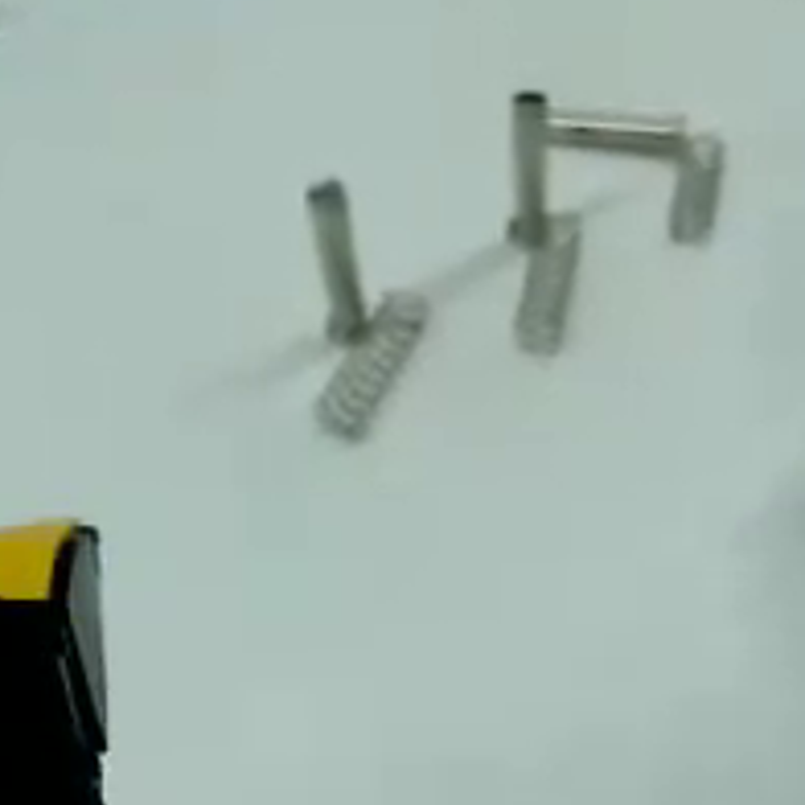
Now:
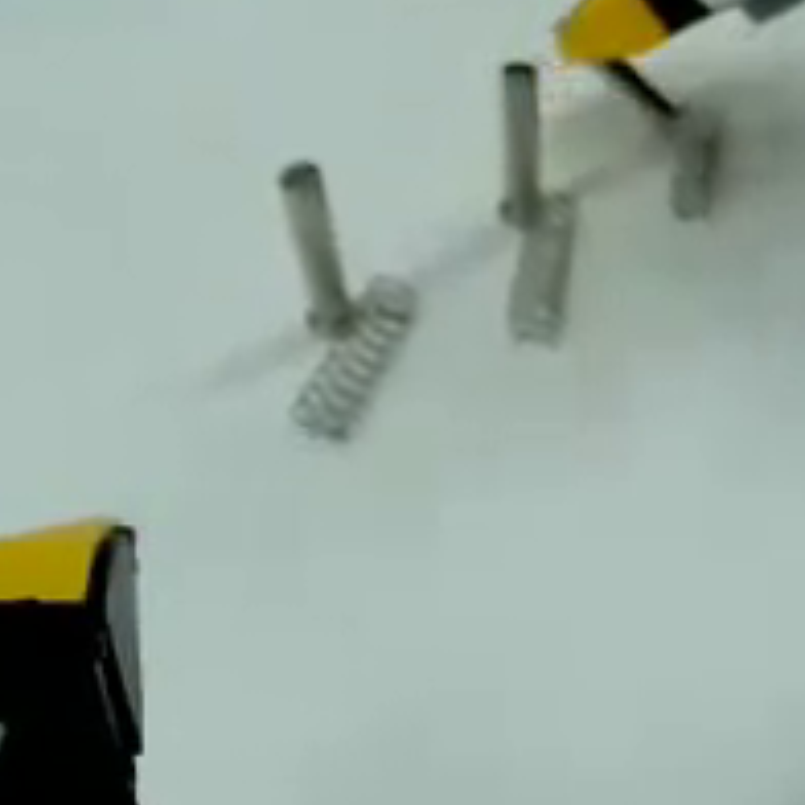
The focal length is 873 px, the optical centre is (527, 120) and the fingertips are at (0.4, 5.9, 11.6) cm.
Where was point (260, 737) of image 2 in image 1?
[273, 719]
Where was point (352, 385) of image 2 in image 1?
[367, 389]
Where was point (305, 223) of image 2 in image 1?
[329, 237]
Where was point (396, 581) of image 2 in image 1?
[406, 573]
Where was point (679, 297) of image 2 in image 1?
[678, 315]
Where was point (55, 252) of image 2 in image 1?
[81, 258]
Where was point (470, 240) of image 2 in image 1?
[479, 256]
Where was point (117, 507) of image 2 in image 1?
[100, 506]
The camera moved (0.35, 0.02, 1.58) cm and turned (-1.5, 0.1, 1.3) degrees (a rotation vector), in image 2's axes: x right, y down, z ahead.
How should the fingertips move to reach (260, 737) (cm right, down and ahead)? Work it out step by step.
In image 1: (273, 719)
Lens distortion: too large to triangulate
Depth ≈ 15.3 cm
Right of the camera ≈ -6.0 cm
Down from the camera ≈ 13.8 cm
Offset = (right, down, depth) - fingertips = (-6.0, 13.8, 15.3) - (0.4, 5.9, 11.6) = (-6.4, 7.9, 3.7) cm
Between the fingers? no
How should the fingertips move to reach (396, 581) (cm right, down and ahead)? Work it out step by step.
In image 1: (406, 573)
Lens distortion: significant, but it mostly cancels in the depth
Corrected for the turn = (406, 573) rotated by (1.5, -0.1, -1.3) degrees = (416, 547)
Disparity in y = 547 - 581 = -34 px
Pixels from centre = 547 - 120 = 427 px
Depth = (focal length × move down - pixels from centre × move ahead) / disparity = (873 × 0.02 - 427 × 1.58) / (-34) = (17.46 - 674.66) / (-34) = -657.2 / (-34) = 19.3 cm
Right of the camera ≈ -3.3 cm
Down from the camera ≈ 11.4 cm
Offset = (right, down, depth) - fingertips = (-3.3, 11.4, 19.3) - (0.4, 5.9, 11.6) = (-3.7, 5.5, 7.7) cm
Between the fingers? no
